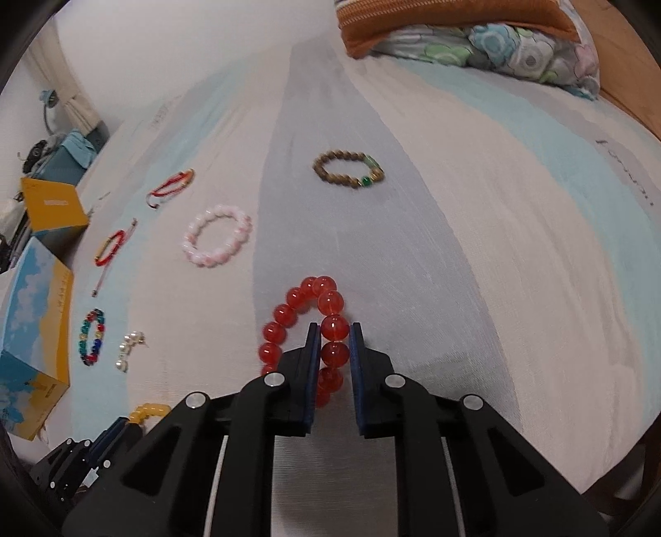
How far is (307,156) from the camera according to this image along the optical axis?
0.255 metres

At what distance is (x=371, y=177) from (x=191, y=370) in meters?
0.211

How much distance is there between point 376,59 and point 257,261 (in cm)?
67.7

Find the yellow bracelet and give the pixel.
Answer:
[148,410]

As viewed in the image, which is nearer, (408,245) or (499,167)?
(408,245)

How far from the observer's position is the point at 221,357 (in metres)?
0.152

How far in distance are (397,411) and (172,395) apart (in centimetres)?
16.7

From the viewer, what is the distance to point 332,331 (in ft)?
0.375

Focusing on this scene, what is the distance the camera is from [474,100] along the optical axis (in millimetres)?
297

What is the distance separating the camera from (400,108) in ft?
0.977

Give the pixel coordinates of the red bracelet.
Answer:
(289, 305)

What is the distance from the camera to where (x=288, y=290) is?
170 mm

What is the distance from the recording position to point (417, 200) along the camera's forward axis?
0.631 feet

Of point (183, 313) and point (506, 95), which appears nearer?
point (183, 313)

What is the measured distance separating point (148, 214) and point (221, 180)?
128 millimetres

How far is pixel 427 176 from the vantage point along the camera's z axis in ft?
0.675

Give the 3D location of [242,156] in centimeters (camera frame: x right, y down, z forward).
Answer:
(-12.4, -14.7, 29.4)

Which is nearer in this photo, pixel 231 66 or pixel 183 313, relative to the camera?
pixel 183 313

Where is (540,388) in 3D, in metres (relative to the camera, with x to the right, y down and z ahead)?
(0.120, 0.070, 0.101)
